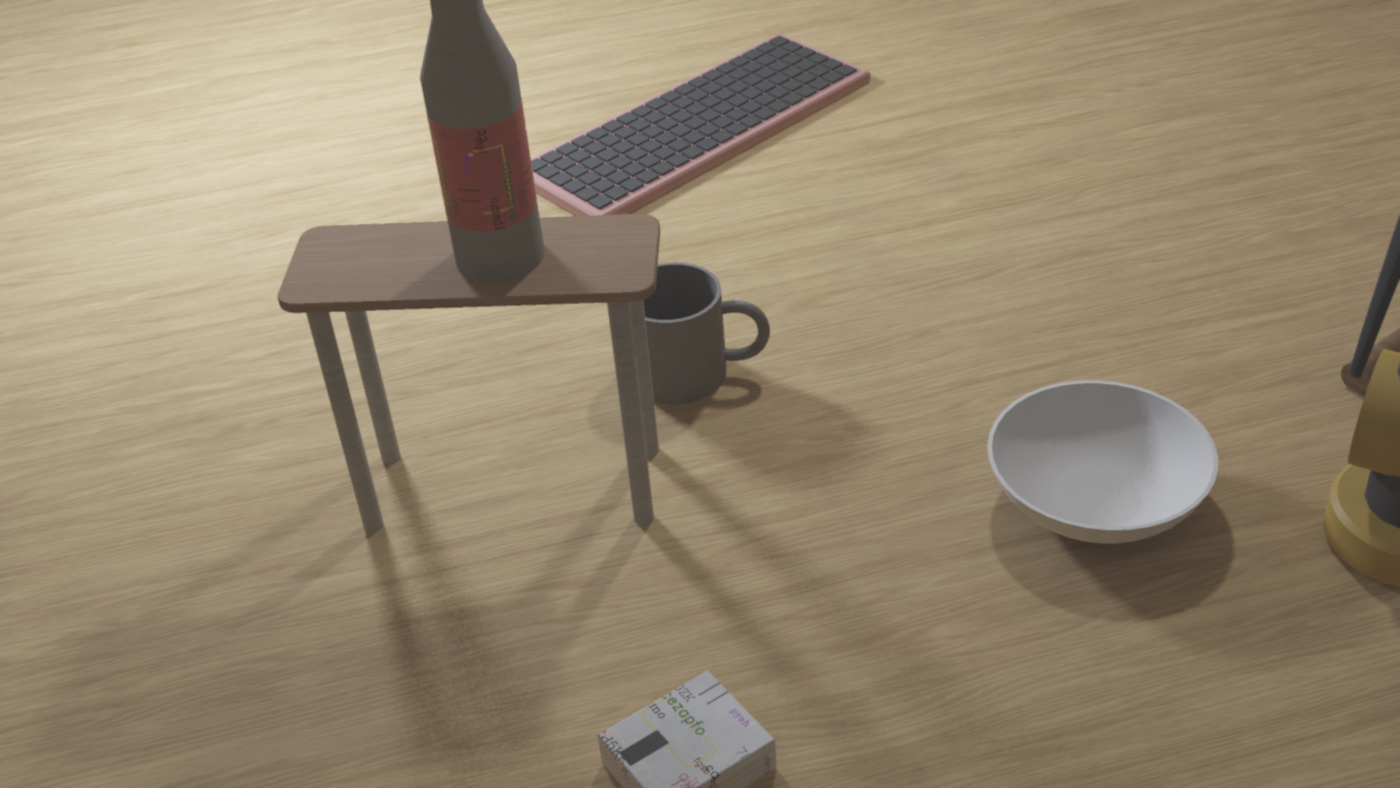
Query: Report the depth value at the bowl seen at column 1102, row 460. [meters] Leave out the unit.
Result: 1.21
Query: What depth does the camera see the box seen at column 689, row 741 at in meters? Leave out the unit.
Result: 1.01
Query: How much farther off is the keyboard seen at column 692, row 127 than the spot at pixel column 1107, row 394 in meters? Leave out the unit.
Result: 0.38
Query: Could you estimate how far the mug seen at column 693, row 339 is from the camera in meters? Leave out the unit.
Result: 1.26
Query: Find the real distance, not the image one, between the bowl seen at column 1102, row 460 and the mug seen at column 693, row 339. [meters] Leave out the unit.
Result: 0.32
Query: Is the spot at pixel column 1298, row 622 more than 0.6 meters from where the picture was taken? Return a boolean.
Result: True
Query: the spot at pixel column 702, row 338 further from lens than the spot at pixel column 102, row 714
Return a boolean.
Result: True
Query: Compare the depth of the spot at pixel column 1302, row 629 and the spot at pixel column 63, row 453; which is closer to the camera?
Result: spot at pixel column 1302, row 629
